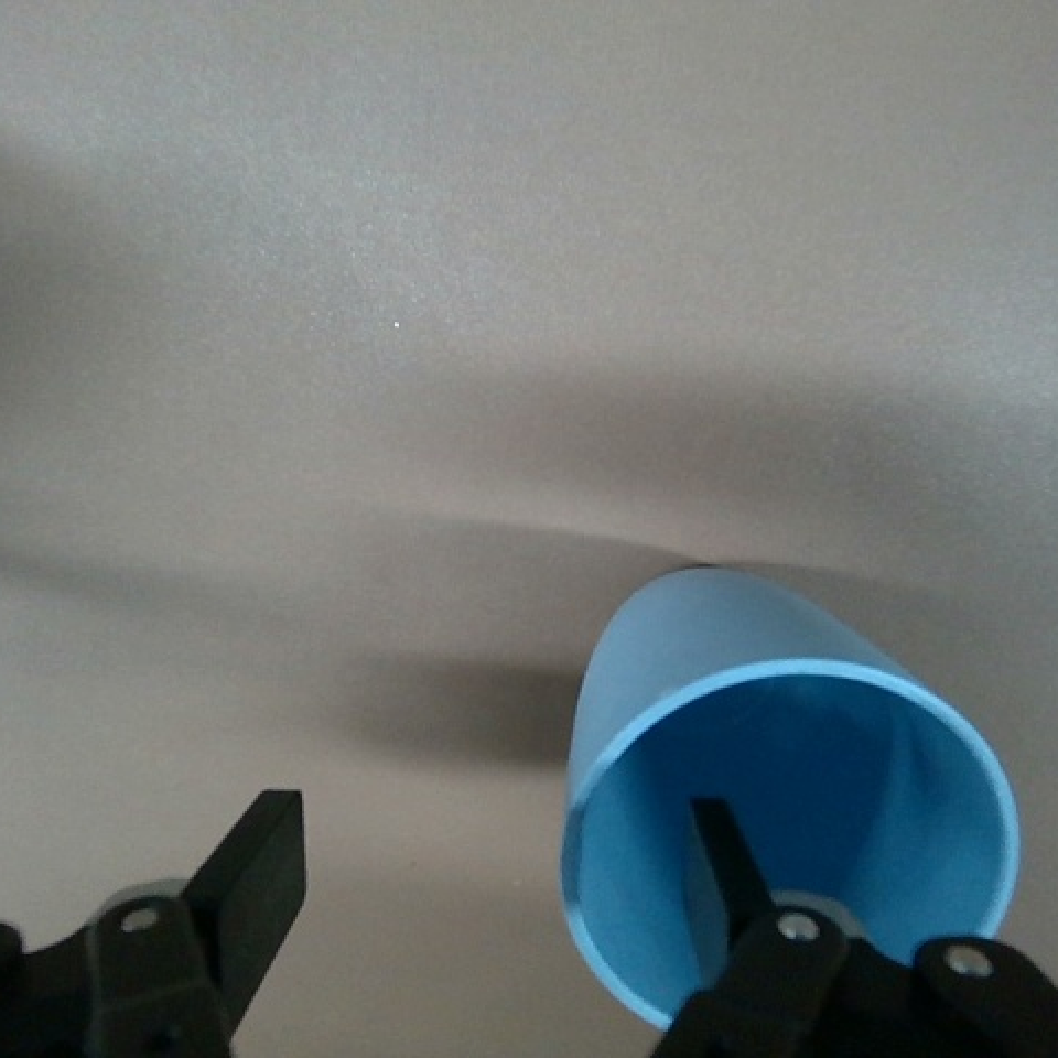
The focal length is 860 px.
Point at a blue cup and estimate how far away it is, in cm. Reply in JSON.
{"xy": [832, 814], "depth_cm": 20.7}
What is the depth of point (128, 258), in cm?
22.3
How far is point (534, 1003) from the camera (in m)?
0.277
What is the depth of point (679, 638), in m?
0.171
